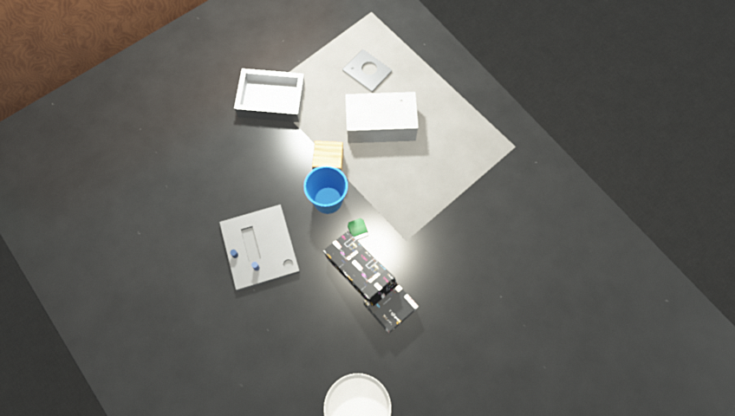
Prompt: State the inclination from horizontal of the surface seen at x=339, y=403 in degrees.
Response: 0

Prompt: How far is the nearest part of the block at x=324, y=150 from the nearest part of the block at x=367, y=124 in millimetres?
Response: 25

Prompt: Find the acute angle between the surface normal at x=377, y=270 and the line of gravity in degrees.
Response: 17

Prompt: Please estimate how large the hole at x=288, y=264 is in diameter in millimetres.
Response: 19

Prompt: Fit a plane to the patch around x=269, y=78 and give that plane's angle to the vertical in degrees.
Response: 6

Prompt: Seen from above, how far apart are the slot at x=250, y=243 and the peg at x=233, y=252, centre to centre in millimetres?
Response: 35

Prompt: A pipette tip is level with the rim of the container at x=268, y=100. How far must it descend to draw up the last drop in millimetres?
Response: 27

